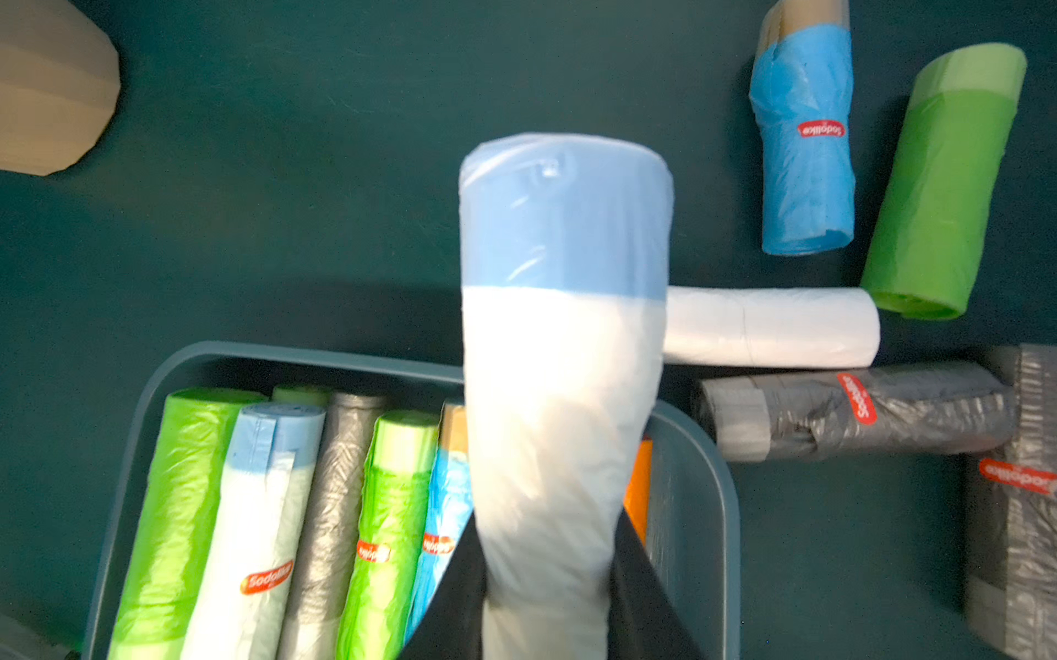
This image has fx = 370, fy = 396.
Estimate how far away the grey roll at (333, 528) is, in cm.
21.5
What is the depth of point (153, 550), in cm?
20.1
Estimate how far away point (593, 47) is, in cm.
29.8
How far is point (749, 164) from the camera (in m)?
0.271
